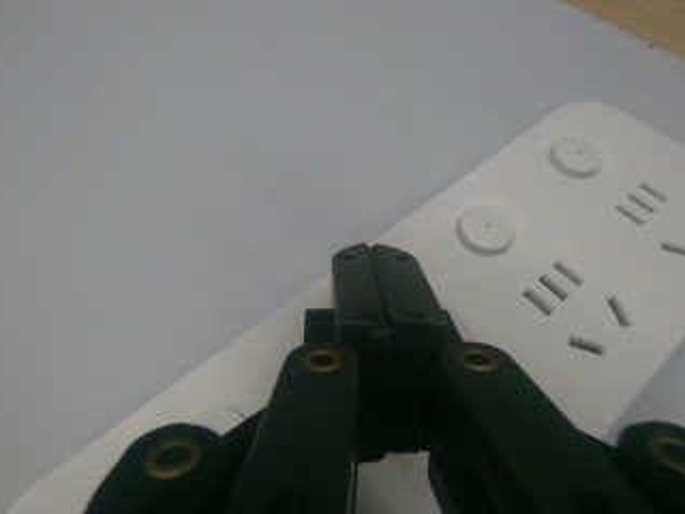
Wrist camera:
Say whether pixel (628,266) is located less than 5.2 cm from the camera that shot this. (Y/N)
N
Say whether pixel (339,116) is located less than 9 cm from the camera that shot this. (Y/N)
N
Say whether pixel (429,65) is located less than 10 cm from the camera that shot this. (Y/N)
N
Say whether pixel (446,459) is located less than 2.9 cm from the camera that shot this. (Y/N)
N
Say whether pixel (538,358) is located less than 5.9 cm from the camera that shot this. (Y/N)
N
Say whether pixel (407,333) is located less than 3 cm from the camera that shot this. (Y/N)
N
